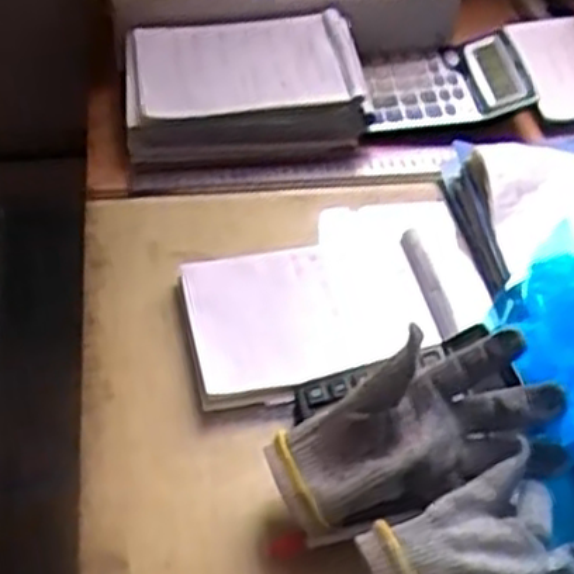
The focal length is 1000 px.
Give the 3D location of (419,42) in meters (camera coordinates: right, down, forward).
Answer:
(0.153, -0.279, 1.162)

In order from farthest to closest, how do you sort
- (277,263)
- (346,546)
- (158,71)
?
(158,71) → (277,263) → (346,546)

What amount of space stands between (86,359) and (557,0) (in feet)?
2.67

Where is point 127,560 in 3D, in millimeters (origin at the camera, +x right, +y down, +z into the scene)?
(-98, 167, 612)

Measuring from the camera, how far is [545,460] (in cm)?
61.4

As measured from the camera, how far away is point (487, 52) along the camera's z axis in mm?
1095

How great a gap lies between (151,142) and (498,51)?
40.8 cm

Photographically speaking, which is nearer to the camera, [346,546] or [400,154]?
[346,546]

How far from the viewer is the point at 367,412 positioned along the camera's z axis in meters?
0.61

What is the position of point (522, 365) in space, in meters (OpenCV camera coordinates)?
(0.162, 0.054, 0.682)

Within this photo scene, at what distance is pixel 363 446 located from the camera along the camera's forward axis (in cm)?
60.9

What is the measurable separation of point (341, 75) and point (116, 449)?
19.95 inches

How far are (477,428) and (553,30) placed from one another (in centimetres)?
64.9

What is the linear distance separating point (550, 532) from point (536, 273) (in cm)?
24.8

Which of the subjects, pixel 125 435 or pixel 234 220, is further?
pixel 234 220

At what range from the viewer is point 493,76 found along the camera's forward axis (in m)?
1.05

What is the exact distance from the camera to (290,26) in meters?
1.02

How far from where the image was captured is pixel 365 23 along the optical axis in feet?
3.58

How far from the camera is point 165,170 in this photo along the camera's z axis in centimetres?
91.5

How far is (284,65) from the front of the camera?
1.01m

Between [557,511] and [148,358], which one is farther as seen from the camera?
[148,358]

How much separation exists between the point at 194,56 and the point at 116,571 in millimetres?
601

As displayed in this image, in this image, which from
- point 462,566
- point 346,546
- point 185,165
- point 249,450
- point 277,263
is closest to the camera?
point 462,566
